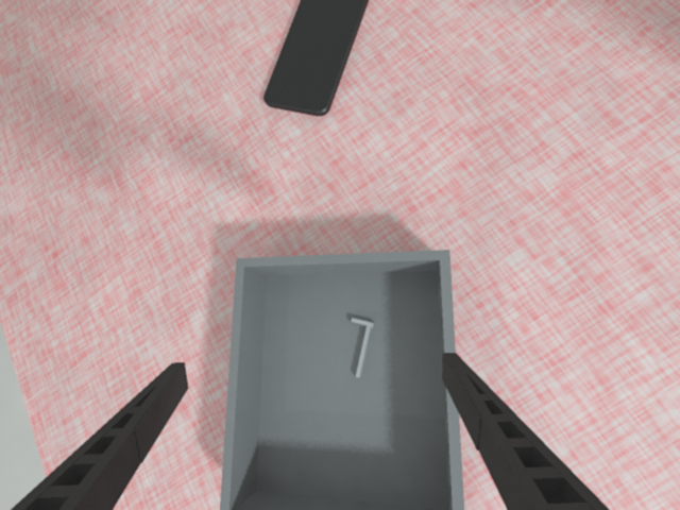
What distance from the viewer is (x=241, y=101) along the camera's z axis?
384 millimetres

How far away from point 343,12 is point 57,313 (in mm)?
410

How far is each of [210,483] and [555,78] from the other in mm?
442

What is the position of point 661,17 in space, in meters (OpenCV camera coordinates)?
(0.264, -0.195, 0.312)

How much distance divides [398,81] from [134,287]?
31.7 cm

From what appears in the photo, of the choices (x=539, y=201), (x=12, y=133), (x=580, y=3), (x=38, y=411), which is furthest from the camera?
(x=12, y=133)

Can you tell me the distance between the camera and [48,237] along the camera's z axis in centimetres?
40.0

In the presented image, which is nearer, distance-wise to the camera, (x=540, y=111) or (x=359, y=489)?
(x=359, y=489)

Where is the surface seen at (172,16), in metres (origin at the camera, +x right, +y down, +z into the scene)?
(-0.189, -0.270, 0.429)

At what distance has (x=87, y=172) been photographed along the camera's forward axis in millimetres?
407

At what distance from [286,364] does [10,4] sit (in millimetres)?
598

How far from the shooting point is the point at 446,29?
35.2 cm

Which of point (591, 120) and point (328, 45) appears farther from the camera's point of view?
point (328, 45)

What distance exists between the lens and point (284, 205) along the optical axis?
0.35 m

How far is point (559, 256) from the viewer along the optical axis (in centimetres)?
29.0

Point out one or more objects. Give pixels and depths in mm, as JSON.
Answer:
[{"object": "phone", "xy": [315, 55], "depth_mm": 367}, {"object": "tray", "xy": [317, 395], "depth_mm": 304}, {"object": "hex key", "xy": [363, 343], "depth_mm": 299}]

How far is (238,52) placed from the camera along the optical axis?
0.40m

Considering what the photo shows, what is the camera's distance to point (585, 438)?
0.859 feet
